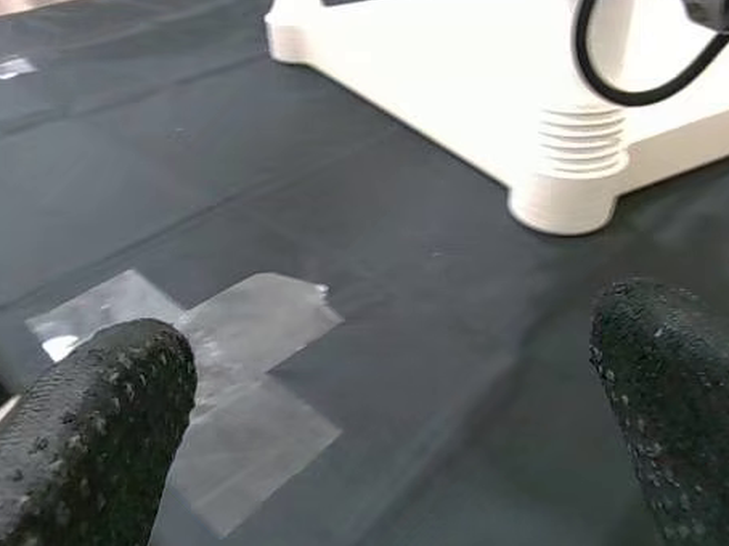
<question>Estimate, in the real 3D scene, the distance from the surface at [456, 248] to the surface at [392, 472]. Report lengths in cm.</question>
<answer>12.7</answer>
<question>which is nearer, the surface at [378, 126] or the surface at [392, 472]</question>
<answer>surface at [392, 472]</answer>
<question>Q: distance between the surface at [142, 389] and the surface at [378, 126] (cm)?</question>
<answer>34.8</answer>
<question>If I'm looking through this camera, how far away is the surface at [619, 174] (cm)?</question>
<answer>30.0</answer>
